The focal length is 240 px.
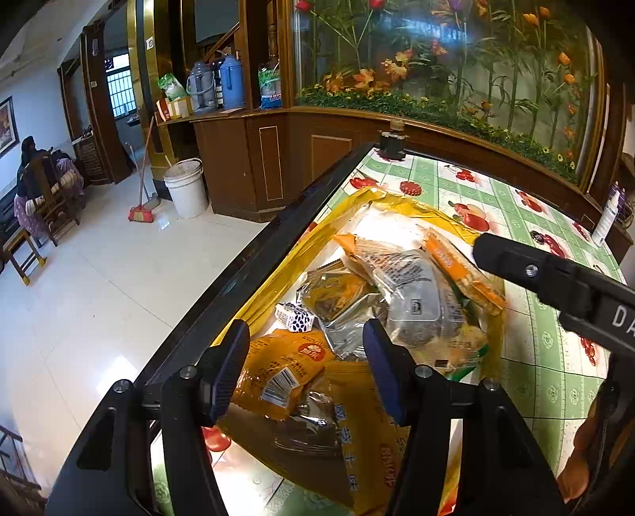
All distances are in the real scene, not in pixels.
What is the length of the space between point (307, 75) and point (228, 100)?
1.665 ft

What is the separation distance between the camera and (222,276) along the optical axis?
0.848ft

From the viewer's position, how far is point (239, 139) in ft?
4.081

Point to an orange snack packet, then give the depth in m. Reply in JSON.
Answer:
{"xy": [278, 369], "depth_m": 0.135}

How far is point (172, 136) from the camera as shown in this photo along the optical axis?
1.516m

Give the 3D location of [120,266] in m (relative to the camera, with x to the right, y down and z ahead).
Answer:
(-1.294, 0.038, 1.359)

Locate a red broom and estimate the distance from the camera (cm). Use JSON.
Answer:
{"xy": [142, 212], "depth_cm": 170.1}

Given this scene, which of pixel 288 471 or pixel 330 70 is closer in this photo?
pixel 288 471

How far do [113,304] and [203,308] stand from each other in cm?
140.9

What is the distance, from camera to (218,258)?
139.6 centimetres

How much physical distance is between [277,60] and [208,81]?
0.439 m

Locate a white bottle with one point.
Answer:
(606, 216)

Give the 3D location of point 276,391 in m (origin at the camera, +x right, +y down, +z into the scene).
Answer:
(-0.016, 0.073, 0.123)

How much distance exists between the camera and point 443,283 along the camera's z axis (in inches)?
5.77

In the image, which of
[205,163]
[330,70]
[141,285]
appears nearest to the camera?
[330,70]

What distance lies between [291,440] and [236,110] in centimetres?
154.1

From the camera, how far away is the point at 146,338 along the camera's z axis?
992 mm

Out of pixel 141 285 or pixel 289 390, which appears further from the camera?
pixel 141 285

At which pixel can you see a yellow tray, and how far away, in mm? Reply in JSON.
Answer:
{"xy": [405, 206], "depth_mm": 281}

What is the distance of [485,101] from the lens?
2.543ft

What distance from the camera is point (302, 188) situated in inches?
59.44

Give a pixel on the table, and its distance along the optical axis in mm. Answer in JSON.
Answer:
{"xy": [512, 199], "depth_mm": 399}

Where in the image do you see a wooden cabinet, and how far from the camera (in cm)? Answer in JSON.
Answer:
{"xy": [238, 159], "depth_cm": 133.9}
